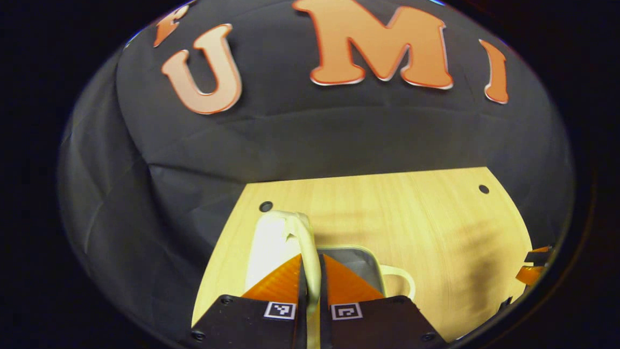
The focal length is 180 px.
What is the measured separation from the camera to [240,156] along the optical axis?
0.589m

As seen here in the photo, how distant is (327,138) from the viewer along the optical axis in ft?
1.714

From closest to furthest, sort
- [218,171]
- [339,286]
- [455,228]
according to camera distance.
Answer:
[339,286], [455,228], [218,171]

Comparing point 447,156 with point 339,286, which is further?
point 447,156

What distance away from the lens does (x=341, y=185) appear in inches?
26.18

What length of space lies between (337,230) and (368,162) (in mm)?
284

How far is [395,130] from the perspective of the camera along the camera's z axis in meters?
0.461

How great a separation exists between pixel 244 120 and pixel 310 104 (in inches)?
8.22

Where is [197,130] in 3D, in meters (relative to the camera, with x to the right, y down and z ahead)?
(-0.398, -0.184, 0.501)

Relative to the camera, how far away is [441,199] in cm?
50.7

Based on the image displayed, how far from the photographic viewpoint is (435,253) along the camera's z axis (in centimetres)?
35.8

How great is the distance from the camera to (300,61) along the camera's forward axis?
0.329 m

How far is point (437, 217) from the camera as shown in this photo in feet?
1.486

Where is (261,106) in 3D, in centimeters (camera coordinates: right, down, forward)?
(-13.7, -21.9, 44.4)

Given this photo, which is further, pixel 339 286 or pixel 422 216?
pixel 422 216

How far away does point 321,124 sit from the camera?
487 mm

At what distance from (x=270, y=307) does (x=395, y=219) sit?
0.538 metres

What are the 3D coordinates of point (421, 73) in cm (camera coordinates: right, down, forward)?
(27.8, -29.7, 29.5)

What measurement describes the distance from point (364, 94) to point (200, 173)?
717mm

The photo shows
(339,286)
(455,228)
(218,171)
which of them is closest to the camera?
(339,286)

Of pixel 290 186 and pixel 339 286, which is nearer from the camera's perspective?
pixel 339 286

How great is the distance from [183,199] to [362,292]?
91.6cm

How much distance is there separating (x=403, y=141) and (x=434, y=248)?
397 mm
